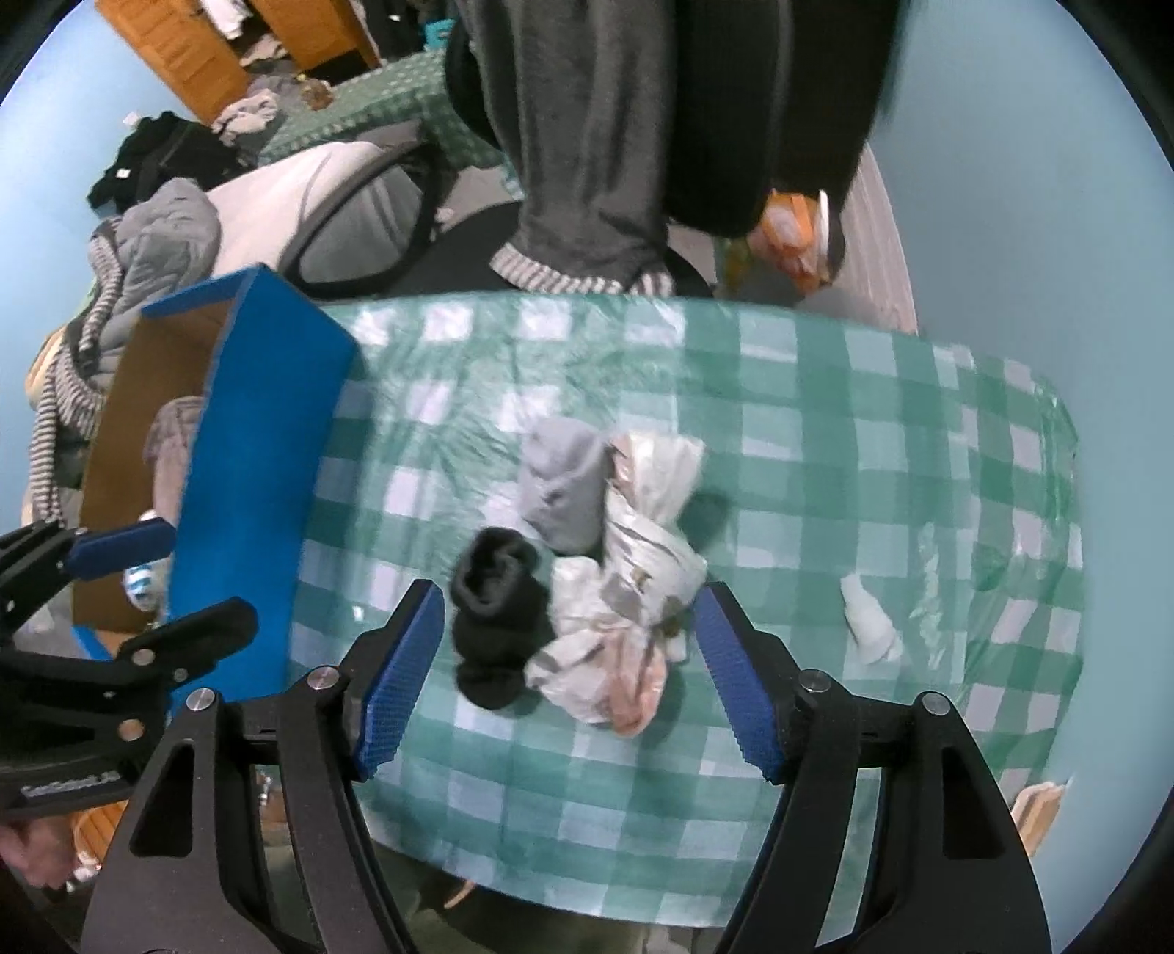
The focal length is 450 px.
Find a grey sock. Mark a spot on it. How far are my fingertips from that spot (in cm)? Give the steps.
Where the fingertips would meet: pixel (571, 600), depth ~ 12.9 cm
Grey sock: pixel (562, 485), depth ~ 19.6 cm
Ahead = object depth - fingertip depth = 19.6 - 12.9 = 6.7 cm
Right of the fingertips ~ -0.4 cm
Down from the fingertips ~ -3.2 cm
Total distance = sqrt(ahead**2 + right**2 + down**2) = sqrt(6.7**2 + (-0.4)**2 + (-3.2)**2) = 7.4 cm
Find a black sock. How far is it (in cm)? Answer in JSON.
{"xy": [496, 610], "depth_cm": 19.5}
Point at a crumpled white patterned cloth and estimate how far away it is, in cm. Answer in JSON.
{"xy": [637, 580], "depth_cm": 19.0}
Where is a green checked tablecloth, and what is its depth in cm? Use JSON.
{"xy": [843, 441], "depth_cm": 22.2}
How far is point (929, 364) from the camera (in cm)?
21.7
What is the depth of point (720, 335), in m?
0.251
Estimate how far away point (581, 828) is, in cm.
20.1
